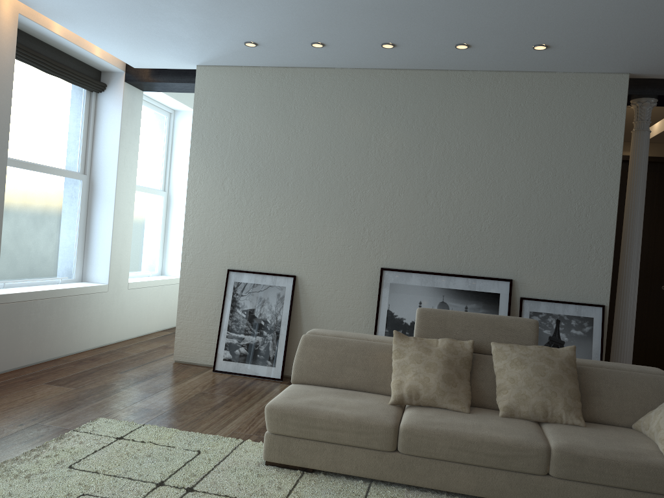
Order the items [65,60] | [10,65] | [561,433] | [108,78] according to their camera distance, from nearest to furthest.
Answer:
[561,433]
[10,65]
[65,60]
[108,78]

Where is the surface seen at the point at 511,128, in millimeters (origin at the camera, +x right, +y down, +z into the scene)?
(1605, -1077, 5149)

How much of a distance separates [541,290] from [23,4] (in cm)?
503

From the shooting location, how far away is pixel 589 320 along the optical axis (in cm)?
497

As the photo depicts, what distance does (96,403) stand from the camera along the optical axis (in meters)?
4.27

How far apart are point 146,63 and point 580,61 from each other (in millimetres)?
4108

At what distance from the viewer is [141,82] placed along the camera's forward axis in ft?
20.4

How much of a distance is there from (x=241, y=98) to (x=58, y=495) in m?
3.98

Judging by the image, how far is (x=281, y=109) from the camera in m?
5.59

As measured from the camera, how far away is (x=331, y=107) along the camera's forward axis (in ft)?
18.0

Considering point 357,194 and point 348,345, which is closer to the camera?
point 348,345

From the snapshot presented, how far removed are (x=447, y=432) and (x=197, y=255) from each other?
11.3 ft

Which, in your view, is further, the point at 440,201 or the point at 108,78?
the point at 108,78

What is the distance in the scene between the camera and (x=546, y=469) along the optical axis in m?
2.99

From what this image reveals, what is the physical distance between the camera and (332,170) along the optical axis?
18.0ft

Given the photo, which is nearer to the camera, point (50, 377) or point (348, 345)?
point (348, 345)

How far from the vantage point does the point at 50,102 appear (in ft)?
18.7

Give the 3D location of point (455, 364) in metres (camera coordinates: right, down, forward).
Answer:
(0.77, 0.71, 3.56)

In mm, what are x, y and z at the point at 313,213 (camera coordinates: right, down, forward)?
(-177, -346, 5521)

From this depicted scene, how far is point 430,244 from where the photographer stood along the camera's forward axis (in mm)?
5290

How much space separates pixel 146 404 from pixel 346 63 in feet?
11.2

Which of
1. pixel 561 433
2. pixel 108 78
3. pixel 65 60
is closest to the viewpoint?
pixel 561 433

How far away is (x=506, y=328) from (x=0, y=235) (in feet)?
13.2
